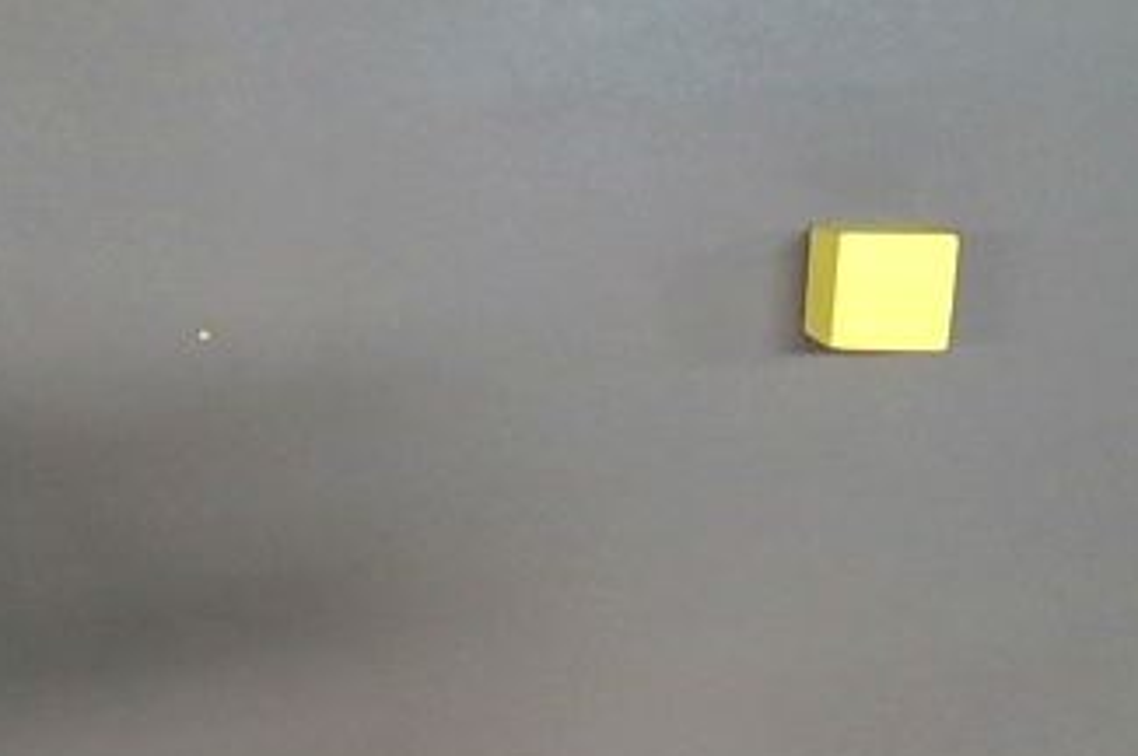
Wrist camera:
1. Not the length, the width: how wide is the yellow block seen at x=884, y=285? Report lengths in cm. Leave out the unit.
6.0
